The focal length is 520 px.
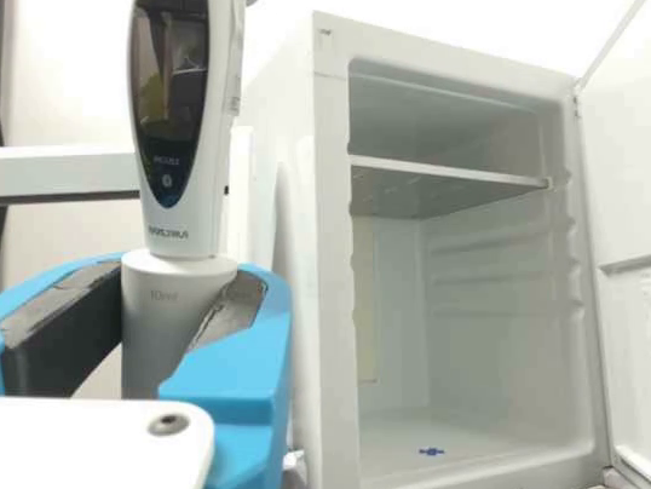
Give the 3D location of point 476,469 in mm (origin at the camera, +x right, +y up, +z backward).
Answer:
(135, -202, -479)

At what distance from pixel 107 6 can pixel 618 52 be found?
3.678ft

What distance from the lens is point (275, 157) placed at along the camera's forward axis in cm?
50.9

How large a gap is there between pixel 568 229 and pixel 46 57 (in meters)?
1.163

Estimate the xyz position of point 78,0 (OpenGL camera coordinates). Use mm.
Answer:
(-557, 552, -1206)

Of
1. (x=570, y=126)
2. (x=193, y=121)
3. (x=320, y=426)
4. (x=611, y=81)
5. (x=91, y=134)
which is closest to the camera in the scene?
(x=193, y=121)

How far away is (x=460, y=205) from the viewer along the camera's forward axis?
0.668m

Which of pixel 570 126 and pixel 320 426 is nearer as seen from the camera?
pixel 320 426

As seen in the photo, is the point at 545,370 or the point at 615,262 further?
the point at 545,370

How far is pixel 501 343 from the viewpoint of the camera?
2.080 feet

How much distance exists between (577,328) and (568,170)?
166 millimetres

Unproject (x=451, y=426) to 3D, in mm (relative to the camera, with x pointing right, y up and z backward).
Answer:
(148, -214, -623)

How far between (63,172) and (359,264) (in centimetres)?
38.7

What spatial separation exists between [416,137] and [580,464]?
0.402 meters

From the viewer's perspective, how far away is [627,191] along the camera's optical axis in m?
0.452

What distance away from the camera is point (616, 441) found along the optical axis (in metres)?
0.508

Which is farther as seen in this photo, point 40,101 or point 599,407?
point 40,101

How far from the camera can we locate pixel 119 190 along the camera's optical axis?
468 mm

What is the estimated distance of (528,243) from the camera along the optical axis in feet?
1.972

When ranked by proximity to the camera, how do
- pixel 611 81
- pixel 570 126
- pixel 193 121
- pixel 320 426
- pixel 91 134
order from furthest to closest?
pixel 91 134 > pixel 570 126 > pixel 611 81 > pixel 320 426 > pixel 193 121

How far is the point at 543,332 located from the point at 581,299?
0.196 ft

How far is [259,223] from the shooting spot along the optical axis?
517 mm

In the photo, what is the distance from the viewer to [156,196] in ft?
0.385
